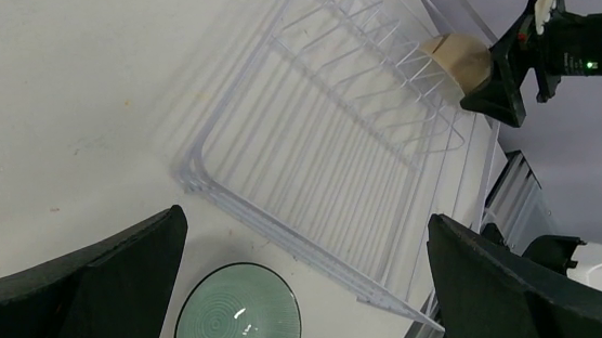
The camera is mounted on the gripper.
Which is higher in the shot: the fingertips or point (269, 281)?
The fingertips

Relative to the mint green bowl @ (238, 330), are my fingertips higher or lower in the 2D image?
Higher

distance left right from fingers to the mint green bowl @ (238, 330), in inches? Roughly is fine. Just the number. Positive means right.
-3

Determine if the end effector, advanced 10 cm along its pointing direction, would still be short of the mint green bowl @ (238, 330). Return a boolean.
False

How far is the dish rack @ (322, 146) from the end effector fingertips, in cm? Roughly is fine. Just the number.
35

